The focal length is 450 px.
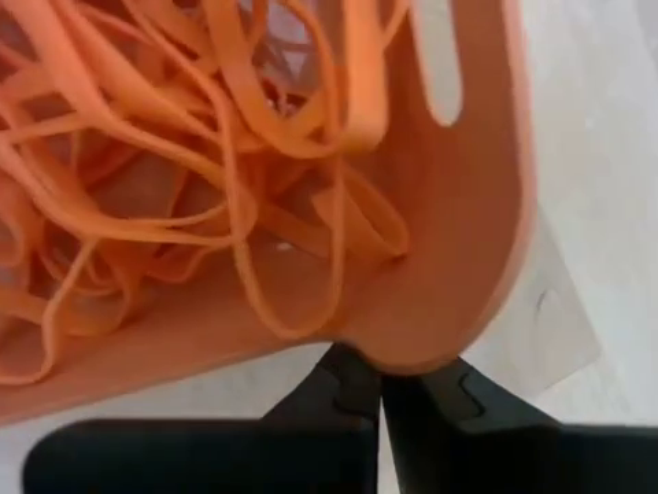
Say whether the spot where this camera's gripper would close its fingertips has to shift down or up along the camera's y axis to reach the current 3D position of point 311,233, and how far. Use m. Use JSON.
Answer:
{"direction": "up", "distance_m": 0.022}

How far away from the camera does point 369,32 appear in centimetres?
7.3

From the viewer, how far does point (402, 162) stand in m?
0.097

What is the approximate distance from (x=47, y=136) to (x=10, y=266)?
0.111ft

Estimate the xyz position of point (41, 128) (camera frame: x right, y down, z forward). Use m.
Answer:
(-0.050, -0.021, 0.078)

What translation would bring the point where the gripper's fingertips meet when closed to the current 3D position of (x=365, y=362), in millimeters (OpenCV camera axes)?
(-7, 1, -34)

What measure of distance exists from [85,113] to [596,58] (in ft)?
0.414

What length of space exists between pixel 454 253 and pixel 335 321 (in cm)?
2.8

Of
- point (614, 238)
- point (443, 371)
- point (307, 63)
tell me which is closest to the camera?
point (443, 371)

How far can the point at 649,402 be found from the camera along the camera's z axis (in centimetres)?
14.2

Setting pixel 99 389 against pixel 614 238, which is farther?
pixel 614 238

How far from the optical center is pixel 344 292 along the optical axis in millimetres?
96

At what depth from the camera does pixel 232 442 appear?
35mm

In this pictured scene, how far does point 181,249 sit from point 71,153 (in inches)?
1.18

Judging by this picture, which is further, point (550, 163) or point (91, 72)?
point (550, 163)

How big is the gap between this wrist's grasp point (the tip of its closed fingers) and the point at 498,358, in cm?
4.7

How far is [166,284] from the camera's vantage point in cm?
10.7

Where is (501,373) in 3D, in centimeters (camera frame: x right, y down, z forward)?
(5.2, 3.9, 13.3)

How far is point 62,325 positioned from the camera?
9.7 cm

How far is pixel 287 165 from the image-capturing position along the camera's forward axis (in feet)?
0.303

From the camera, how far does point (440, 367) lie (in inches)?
2.92

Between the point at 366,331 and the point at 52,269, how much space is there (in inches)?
2.77

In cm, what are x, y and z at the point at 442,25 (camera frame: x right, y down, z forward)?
(2.9, -5.7, 11.4)

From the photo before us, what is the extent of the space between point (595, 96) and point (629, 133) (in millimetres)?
16

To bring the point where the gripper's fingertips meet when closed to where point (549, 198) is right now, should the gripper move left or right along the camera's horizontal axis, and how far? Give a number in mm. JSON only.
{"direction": "right", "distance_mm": 49}

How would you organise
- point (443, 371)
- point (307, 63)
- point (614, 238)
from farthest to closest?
point (614, 238)
point (307, 63)
point (443, 371)
